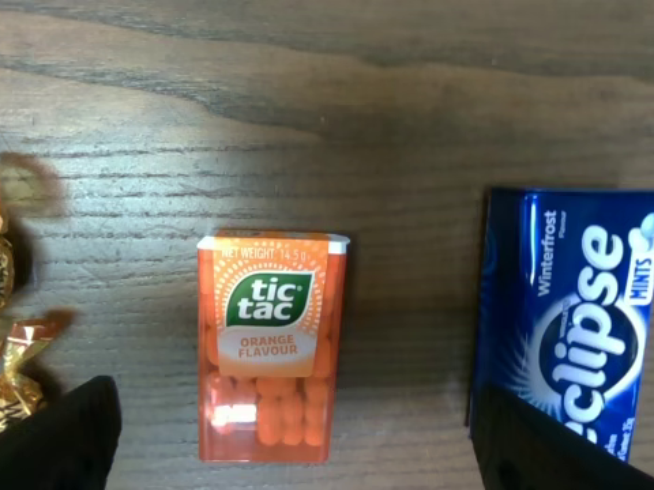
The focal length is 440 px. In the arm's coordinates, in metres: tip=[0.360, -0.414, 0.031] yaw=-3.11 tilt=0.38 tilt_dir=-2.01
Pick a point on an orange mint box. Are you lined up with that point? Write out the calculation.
Orange mint box: at (271, 346)
Where the gripper would land: (279, 374)
Gap right in the picture ≈ -0.002 m
Gap up in the picture ≈ 0.008 m
Picture right, in the arm's axes = (cos(yaw), sin(yaw)) = (cos(-3.11), sin(-3.11)) = (-1.000, -0.032)
Picture up, in the arm's axes = (-sin(yaw), cos(yaw)) = (0.032, -1.000)
Move = gap right · picture right + gap up · picture up = -0.002 · (-1.000, -0.032) + 0.008 · (0.032, -1.000) = (0.002, -0.008) m
New position = tip + move = (0.360, -0.414) + (0.002, -0.008) = (0.362, -0.422) m
Distance to move = √(0.002² + (-0.008)²) = 0.008 m
Lined up (within 0.02 m)? 0.008 < 0.02, so yes
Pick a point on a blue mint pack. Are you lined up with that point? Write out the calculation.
Blue mint pack: at (575, 327)
Where the gripper would land: (279, 374)
Gap right in the picture ≈ 0.072 m
Gap up in the picture ≈ 0.015 m
Picture right, in the arm's axes = (cos(yaw), sin(yaw)) = (cos(-3.11), sin(-3.11)) = (-1.000, -0.032)
Picture up, in the arm's axes = (-sin(yaw), cos(yaw)) = (0.032, -1.000)
Move = gap right · picture right + gap up · picture up = 0.072 · (-1.000, -0.032) + 0.015 · (0.032, -1.000) = (-0.072, -0.017) m
New position = tip + move = (0.360, -0.414) + (-0.072, -0.017) = (0.288, -0.431) m
Distance to move = √((-0.072)² + (-0.017)²) = 0.074 m
Lined up (within 0.02 m)? 0.074 ≥ 0.02, so no
